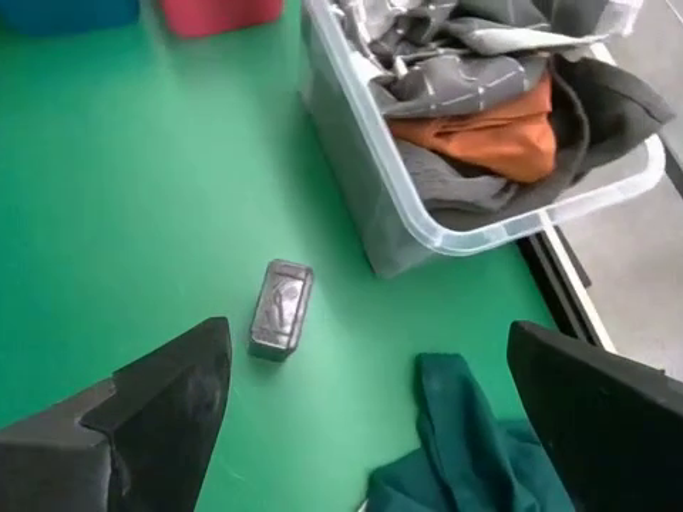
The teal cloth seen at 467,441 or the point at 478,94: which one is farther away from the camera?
teal cloth seen at 467,441
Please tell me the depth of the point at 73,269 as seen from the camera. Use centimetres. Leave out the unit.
35.4
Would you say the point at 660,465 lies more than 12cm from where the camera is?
no
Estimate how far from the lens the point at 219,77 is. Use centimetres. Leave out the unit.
43.5
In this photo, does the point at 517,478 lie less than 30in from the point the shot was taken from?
yes
